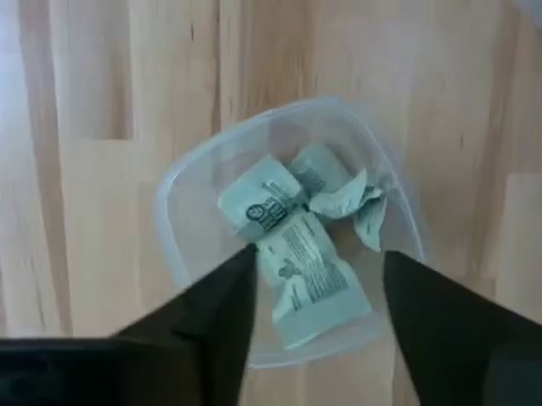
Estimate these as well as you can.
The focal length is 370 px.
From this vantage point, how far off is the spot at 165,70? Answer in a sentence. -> The camera depth at the spot at 165,70 is 18.5 centimeters.
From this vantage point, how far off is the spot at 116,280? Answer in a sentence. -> The camera depth at the spot at 116,280 is 20.7 centimeters.
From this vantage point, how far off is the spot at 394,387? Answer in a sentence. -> The camera depth at the spot at 394,387 is 18.3 centimeters.
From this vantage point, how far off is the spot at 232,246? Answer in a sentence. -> The camera depth at the spot at 232,246 is 18.9 centimeters.
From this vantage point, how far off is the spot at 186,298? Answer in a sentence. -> The camera depth at the spot at 186,298 is 7.7 centimeters.
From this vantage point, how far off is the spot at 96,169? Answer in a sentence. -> The camera depth at the spot at 96,169 is 20.1 centimeters.
